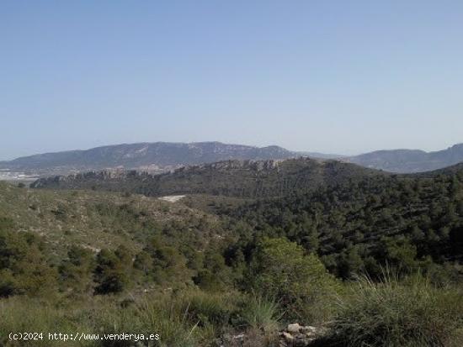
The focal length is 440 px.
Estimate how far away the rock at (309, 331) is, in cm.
586.3
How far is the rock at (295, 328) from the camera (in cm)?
591.6
